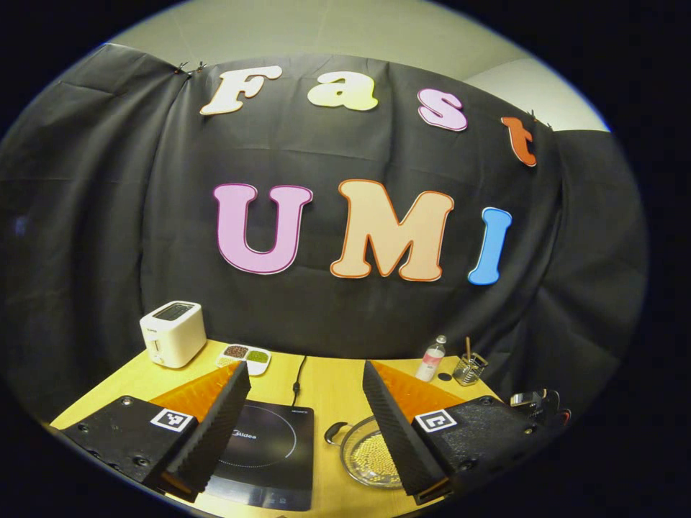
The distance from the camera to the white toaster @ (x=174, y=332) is 16.9 in.
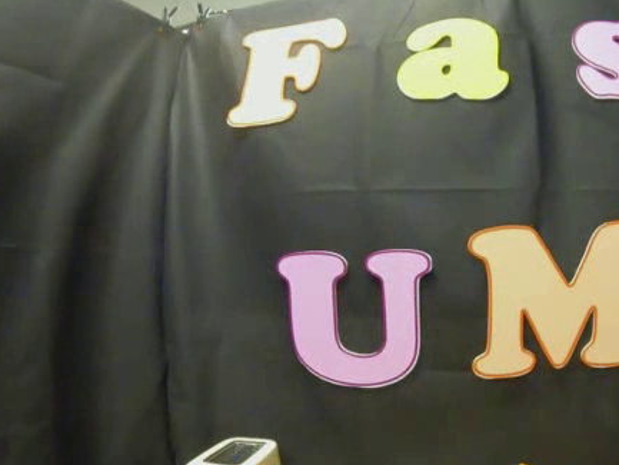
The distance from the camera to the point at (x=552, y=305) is 27.5 in.
